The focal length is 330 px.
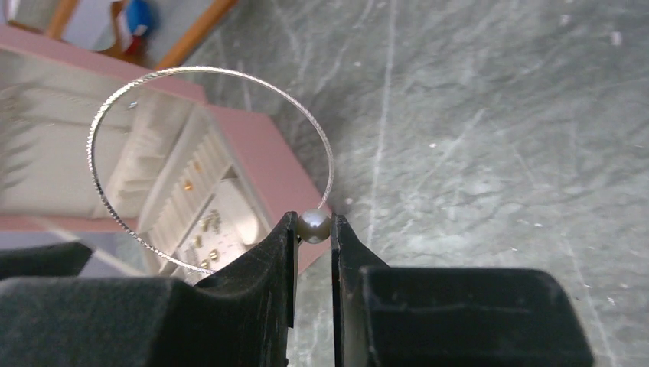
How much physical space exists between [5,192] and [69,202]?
5.5 centimetres

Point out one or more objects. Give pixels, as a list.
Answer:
- thin silver hoop [207, 69]

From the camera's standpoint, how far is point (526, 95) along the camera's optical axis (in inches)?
9.09

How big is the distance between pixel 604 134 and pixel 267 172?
0.26 metres

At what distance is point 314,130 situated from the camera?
0.35 m

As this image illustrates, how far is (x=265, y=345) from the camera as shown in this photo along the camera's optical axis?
0.207 ft

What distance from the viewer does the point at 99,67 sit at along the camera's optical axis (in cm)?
27.1

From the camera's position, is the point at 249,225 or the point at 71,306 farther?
the point at 249,225

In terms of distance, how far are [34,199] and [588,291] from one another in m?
0.52

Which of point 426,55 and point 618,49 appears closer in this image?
point 618,49

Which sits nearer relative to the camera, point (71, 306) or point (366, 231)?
point (71, 306)

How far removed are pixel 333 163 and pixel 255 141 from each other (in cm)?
8.3

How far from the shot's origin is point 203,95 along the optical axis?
1.103 feet

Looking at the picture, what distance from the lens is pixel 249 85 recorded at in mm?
413

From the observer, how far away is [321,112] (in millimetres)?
346

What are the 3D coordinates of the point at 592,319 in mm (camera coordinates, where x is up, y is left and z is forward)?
(-90, -170, 213)

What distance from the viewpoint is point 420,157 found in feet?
0.92

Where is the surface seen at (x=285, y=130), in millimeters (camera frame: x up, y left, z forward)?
(59, 51, 378)
